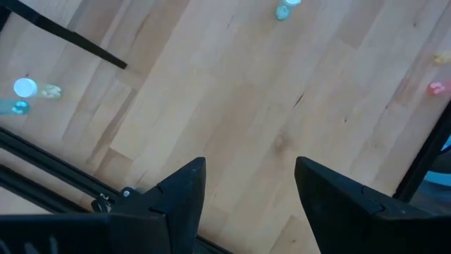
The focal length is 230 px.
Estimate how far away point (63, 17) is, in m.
0.370
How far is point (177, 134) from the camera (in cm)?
38.7
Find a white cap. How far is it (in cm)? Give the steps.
Pixel: (25, 85)
Endpoints: (25, 78), (25, 97)
Size in pixels = 97 - 78 = 19 px
Real size ≈ 2.6 cm
Distance = focal length · real size / size in pixels = 230 · 2.6 / 19 = 31.5 cm
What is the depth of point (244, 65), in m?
0.383
